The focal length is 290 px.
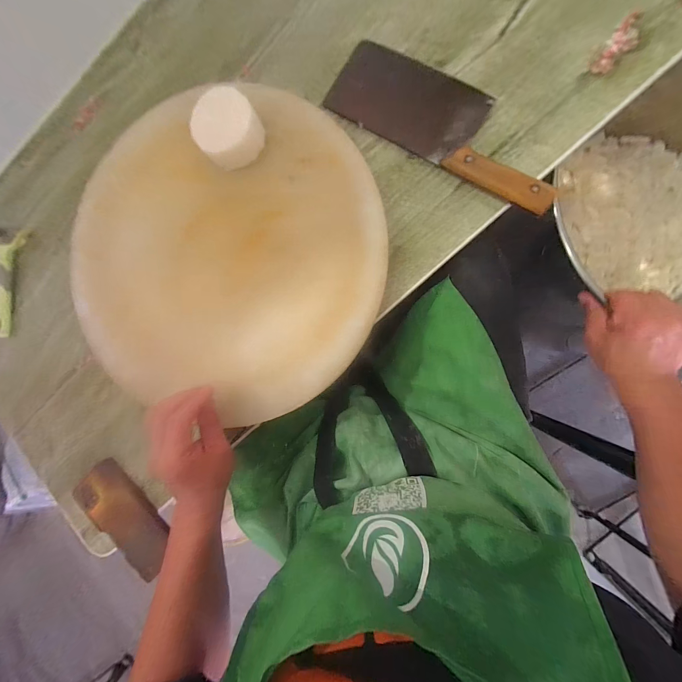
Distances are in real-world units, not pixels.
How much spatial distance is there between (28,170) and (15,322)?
0.745ft

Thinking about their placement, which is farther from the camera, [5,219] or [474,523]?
[5,219]

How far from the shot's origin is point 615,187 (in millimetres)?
563

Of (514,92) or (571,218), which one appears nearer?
(514,92)

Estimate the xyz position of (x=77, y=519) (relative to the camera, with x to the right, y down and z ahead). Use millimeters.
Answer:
(-375, 254, 415)

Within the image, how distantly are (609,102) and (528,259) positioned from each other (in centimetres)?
48.5

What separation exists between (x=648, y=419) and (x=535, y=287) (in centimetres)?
54.5

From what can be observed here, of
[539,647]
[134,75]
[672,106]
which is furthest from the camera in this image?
[672,106]

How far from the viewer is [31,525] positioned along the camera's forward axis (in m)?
1.075

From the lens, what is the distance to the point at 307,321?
0.342 metres

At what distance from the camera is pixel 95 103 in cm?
40.9

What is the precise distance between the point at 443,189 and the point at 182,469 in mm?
408

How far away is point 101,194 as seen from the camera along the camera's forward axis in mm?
372

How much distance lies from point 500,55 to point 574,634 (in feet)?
1.657

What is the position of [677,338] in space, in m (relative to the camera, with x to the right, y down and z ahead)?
(0.348, -0.002, 0.301)

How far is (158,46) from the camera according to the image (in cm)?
39.3

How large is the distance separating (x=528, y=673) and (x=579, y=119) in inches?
18.50

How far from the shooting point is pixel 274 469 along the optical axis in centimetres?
43.1

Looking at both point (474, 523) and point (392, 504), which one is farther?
point (392, 504)

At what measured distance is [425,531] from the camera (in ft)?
0.757

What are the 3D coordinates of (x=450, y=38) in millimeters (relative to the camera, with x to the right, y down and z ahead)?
(125, -345, 332)

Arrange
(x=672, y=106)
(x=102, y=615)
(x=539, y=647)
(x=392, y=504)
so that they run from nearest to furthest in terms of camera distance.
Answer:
(x=539, y=647) < (x=392, y=504) < (x=672, y=106) < (x=102, y=615)

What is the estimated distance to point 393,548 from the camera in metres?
0.229
